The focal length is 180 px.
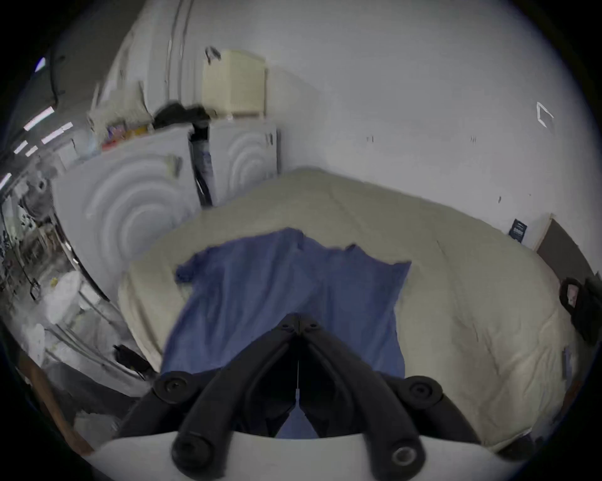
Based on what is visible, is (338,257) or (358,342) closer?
(358,342)

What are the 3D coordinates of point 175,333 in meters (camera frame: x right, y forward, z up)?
(-0.227, 0.239, -0.166)

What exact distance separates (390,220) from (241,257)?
513mm

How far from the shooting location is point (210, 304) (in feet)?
0.956

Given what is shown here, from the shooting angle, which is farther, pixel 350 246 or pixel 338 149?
pixel 338 149

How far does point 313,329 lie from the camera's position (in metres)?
0.088

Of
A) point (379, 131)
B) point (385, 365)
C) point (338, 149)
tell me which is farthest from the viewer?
point (338, 149)

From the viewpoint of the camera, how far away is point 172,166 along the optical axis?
1.646ft

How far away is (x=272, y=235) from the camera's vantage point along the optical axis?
0.480 metres

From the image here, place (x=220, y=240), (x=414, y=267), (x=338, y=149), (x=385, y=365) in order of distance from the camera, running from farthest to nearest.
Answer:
(x=338, y=149) → (x=220, y=240) → (x=414, y=267) → (x=385, y=365)

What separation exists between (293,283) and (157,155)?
61.7 cm

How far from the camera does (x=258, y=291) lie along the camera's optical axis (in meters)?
0.328

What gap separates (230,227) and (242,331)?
0.339 metres

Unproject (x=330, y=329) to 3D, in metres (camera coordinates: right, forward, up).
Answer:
(0.049, 0.274, -0.150)

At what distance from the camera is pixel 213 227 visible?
1.680ft

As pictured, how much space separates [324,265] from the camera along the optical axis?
39.6 cm

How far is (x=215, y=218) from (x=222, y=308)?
366 mm

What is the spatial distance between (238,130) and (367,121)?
0.735m

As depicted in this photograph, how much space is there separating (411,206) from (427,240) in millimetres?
313

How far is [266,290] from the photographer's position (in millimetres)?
334

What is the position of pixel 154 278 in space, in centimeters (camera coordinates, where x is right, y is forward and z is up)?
(-36.0, 33.1, -9.1)

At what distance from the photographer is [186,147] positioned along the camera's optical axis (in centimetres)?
52.7

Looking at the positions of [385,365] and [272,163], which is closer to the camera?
[385,365]
